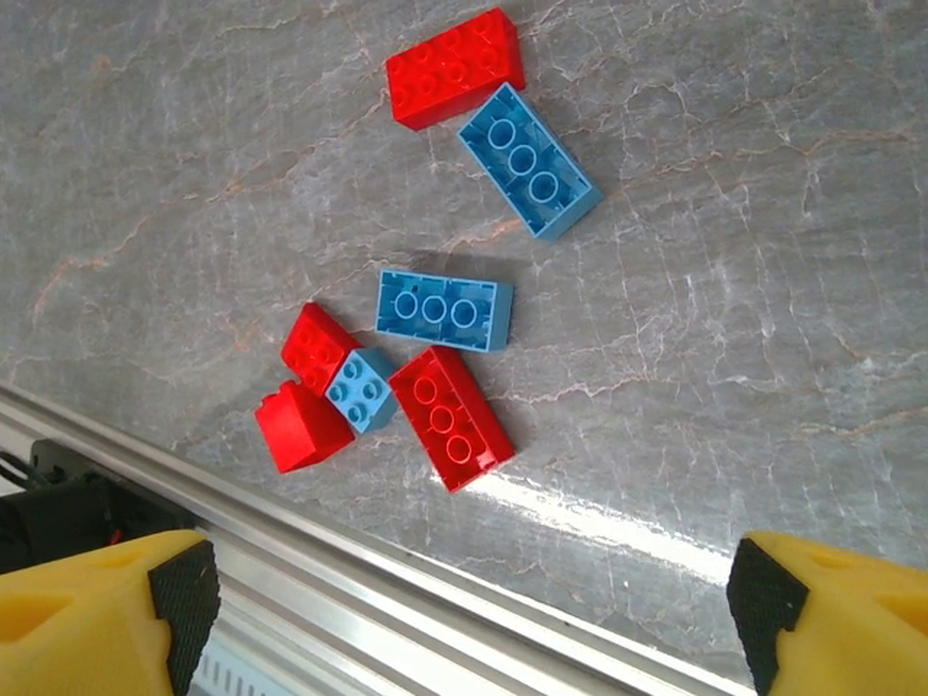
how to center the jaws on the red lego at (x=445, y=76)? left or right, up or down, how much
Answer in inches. 0 inches left, 3 inches up.
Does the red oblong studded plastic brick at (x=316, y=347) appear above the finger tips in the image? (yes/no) Yes.
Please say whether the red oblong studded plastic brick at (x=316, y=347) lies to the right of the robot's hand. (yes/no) No.
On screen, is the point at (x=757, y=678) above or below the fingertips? Below.
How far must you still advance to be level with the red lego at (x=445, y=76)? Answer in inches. Approximately 9 inches.
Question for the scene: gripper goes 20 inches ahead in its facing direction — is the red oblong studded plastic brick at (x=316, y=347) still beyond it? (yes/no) No.
